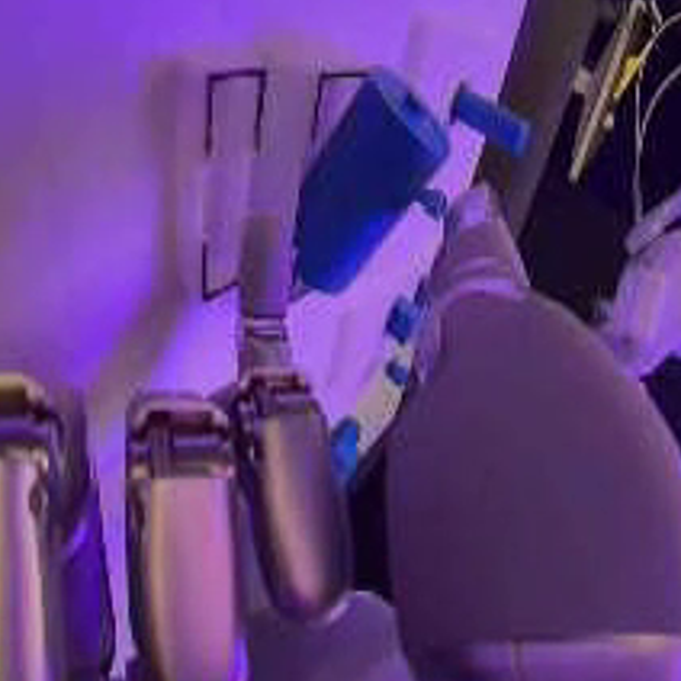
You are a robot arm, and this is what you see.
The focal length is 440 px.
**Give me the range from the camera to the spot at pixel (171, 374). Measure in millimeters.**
146 millimeters

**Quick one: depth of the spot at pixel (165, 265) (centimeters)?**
12.3 centimeters

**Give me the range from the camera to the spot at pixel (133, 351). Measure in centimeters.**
12.6 centimeters

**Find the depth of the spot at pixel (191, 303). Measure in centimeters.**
13.9 centimeters

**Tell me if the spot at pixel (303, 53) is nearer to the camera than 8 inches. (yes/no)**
yes

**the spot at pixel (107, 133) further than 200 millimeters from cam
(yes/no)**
no

